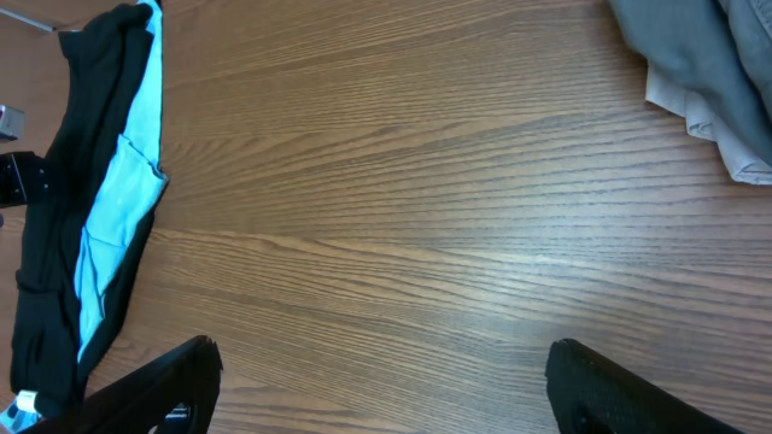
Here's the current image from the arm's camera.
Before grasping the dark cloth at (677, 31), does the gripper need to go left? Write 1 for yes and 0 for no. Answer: 0
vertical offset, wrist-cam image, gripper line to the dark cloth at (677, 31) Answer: up by 3.0 inches
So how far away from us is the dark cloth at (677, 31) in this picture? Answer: roughly 9.3 inches
